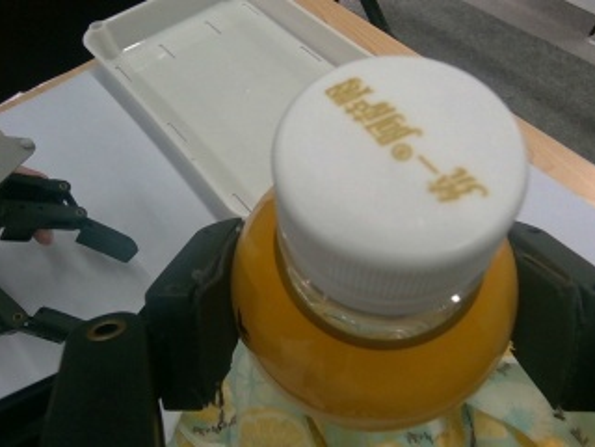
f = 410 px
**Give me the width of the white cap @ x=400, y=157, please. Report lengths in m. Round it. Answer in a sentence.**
The real width of the white cap @ x=400, y=157 is roughly 0.03 meters.

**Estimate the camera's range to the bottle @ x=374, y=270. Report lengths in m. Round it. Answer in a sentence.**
In this image, the depth of the bottle @ x=374, y=270 is roughly 0.05 meters.

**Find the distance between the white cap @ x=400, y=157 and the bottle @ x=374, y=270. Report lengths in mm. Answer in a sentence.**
In the real scene, the white cap @ x=400, y=157 and the bottle @ x=374, y=270 are separated by 16 millimeters, point to point.

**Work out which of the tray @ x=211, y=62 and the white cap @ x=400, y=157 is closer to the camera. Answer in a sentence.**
Comparing how far the tray @ x=211, y=62 and the white cap @ x=400, y=157 are from the camera, the nearer is the white cap.

